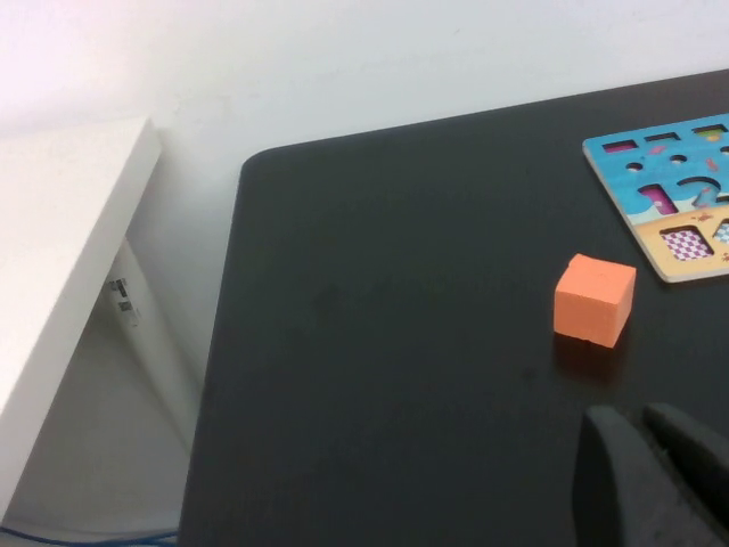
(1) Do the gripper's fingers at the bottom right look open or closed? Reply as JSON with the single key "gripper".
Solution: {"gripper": "closed"}
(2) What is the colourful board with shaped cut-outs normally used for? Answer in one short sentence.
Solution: It is normally used as a children's puzzle or toy, with pieces fitted into its cut-outs.
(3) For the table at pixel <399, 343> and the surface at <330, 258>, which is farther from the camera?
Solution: the surface at <330, 258>
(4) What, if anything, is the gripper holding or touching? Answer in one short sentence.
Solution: The gripper isn't holding or touching anything.
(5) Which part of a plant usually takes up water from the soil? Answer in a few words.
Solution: The roots
